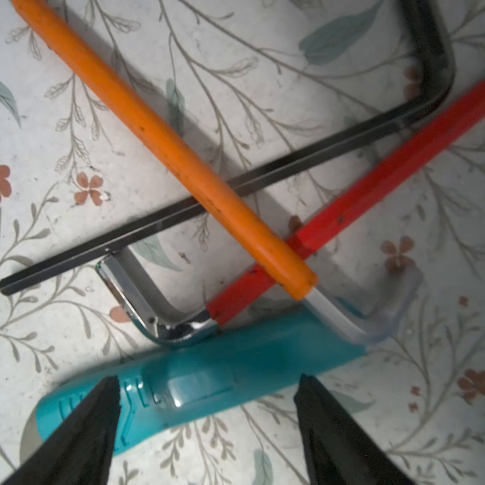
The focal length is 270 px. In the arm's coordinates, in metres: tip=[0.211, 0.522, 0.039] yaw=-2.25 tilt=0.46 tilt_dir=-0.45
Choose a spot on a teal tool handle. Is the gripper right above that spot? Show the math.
Teal tool handle: pixel (184, 384)
Going straight down, the gripper lands at: (211, 369)
Error right in the picture ≈ -0.011 m
Error up in the picture ≈ -0.006 m
Picture right, in the arm's axes = (cos(yaw), sin(yaw)) = (cos(-2.25), sin(-2.25)) = (-0.628, -0.778)
Picture up, in the arm's axes = (-sin(yaw), cos(yaw)) = (0.778, -0.628)
Move = error right · picture right + error up · picture up = -0.011 · (-0.628, -0.778) + (-0.006) · (0.778, -0.628) = (0.002, 0.012) m
Goal = tip + move = (0.211, 0.522) + (0.002, 0.012) = (0.213, 0.534) m
Length of the move = √(0.002² + 0.012²) = 0.012 m
Lined up (within 0.02 m)? 0.012 < 0.02, so yes
